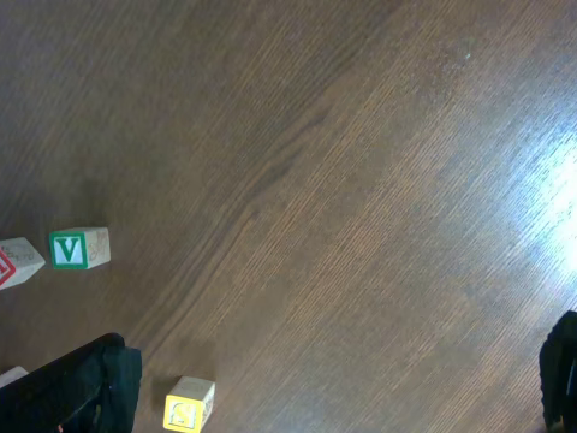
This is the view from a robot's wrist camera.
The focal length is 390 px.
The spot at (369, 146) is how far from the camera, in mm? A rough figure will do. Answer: 303 millimeters
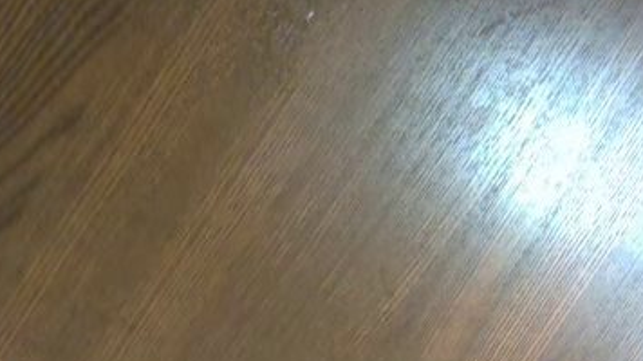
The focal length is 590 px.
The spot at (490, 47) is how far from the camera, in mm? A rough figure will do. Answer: 304 millimeters
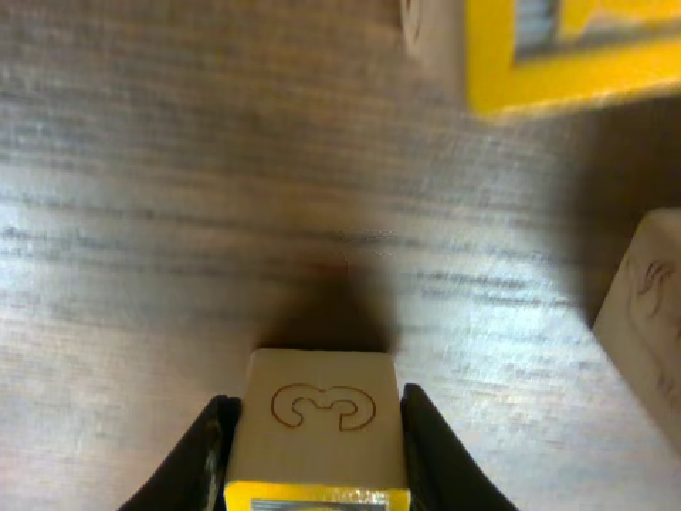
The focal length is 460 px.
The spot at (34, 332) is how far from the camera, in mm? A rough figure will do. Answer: 91 millimeters
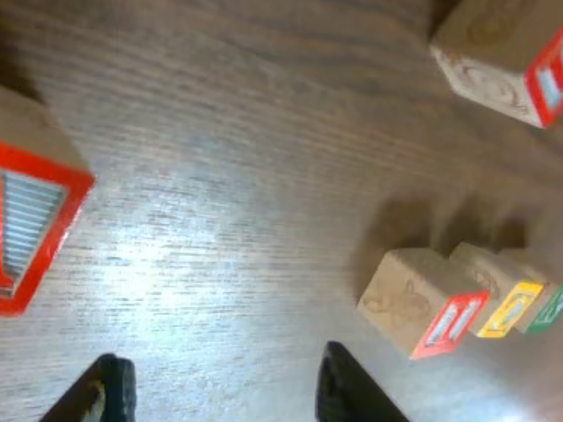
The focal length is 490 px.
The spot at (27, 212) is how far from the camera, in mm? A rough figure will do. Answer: 70 millimeters
